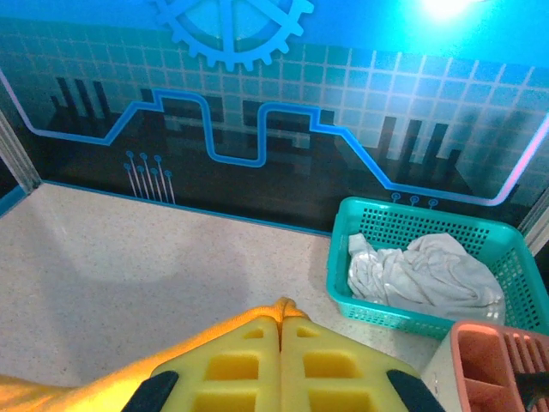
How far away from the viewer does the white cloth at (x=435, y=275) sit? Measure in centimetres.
63.8 centimetres
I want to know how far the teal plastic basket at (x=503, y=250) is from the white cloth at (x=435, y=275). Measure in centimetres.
15.3 centimetres
